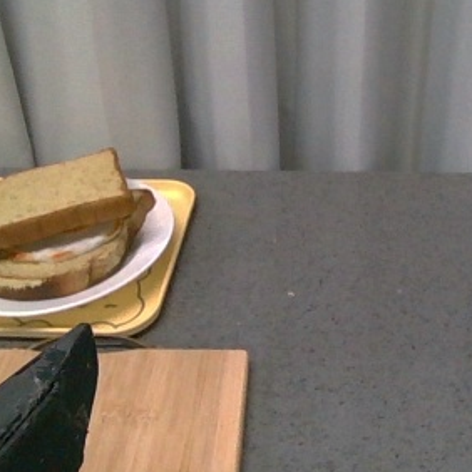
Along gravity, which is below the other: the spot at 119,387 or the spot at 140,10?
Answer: spot at 119,387
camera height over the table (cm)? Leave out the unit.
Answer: 35.0
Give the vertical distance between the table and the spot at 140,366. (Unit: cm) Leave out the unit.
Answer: 1.5
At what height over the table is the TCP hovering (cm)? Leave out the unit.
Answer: 28.0
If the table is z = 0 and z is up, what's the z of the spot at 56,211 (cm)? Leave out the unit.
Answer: 8.3
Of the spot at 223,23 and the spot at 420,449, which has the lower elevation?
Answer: spot at 420,449
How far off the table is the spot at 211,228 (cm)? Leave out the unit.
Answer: 0.0
